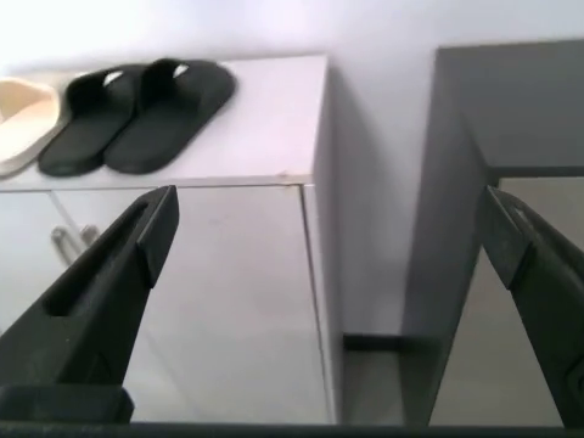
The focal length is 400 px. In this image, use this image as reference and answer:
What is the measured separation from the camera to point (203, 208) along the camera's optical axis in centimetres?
48.4

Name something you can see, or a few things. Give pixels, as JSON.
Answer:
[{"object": "dark cabinet", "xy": [573, 110]}]

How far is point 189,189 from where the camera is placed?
0.462 meters

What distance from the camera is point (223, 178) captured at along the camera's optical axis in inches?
17.58

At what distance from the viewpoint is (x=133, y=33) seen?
2.181 ft

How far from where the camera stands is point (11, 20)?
2.162ft

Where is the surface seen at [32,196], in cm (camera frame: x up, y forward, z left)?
(2.8, 49.5, 32.1)

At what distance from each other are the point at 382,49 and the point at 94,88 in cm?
44.5

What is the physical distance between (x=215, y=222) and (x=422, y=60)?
1.462ft

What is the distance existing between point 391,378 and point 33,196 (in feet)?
3.228

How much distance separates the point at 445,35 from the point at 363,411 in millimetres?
930

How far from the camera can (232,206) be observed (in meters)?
0.477

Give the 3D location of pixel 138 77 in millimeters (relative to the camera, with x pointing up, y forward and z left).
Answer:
(183, 513, 198)

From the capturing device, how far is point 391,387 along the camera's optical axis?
3.594 ft

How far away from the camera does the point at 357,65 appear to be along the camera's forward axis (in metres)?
0.672
